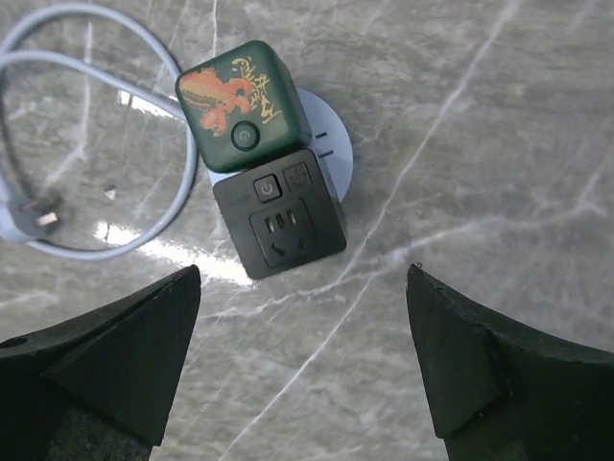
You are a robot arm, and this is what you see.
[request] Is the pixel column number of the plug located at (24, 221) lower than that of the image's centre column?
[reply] yes
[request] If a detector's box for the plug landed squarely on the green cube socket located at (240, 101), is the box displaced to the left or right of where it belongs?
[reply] right
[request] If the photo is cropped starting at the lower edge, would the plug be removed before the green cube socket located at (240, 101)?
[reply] yes
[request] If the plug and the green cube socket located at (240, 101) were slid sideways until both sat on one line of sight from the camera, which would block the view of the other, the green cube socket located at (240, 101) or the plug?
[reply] the green cube socket
